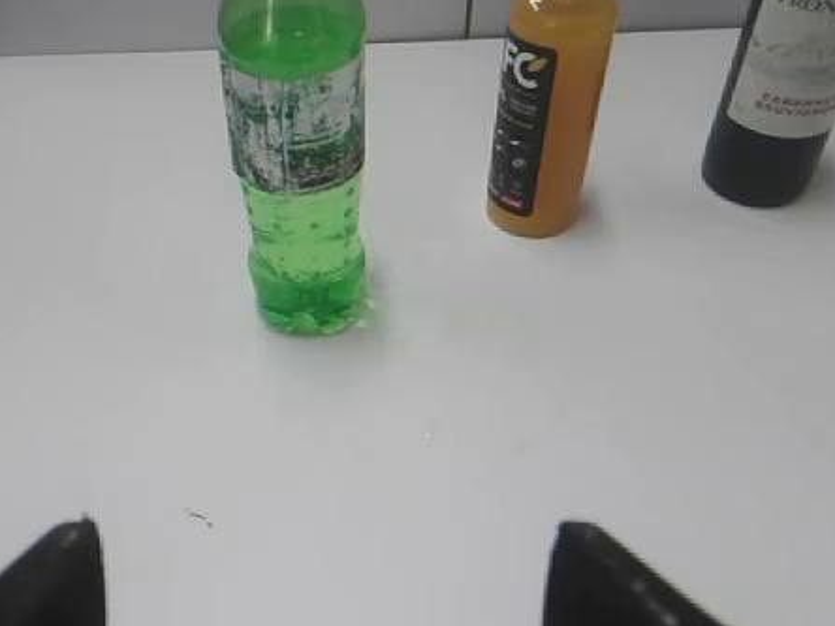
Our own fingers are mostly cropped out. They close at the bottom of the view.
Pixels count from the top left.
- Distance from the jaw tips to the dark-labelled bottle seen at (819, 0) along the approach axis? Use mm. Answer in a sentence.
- It's 346 millimeters.
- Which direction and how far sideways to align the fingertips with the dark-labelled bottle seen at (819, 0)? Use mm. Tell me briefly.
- Approximately 226 millimeters to the right.
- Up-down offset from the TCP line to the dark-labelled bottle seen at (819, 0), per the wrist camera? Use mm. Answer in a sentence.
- Moving 72 millimeters up aligns it.
